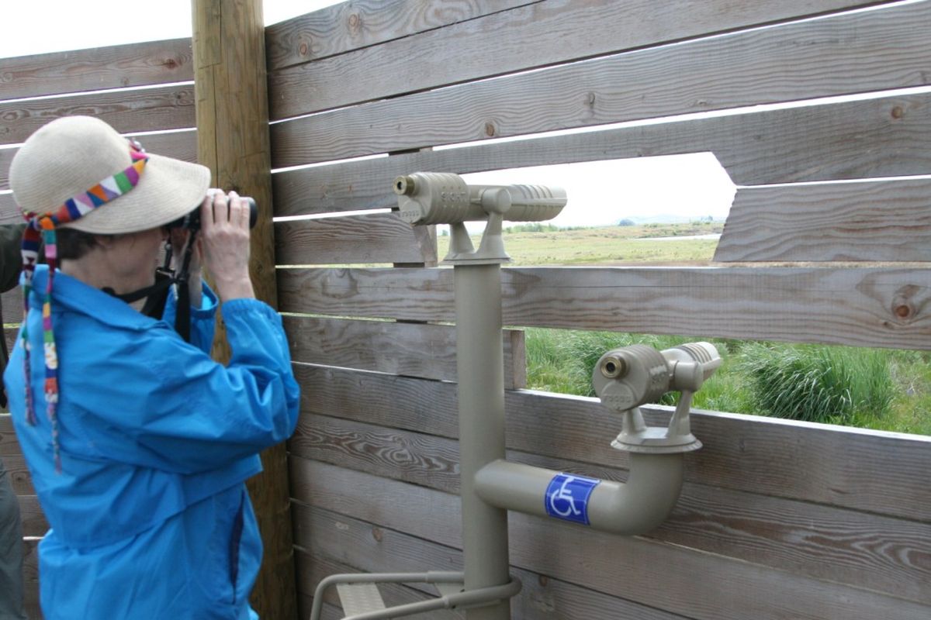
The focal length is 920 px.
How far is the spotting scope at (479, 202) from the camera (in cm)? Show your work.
Edges: (397, 198), (567, 198)
Real size ≈ 36.5 cm
Apparent size = 567 - 397 = 170 px
Depth = focal length * real size / apparent size = 920 * 36.5 / 170 = 197.5 cm
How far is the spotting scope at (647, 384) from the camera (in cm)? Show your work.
Edges: (594, 367), (718, 367)
Real size ≈ 23.6 cm
Apparent size = 718 - 594 = 124 px
Depth = focal length * real size / apparent size = 920 * 23.6 / 124 = 175.1 cm
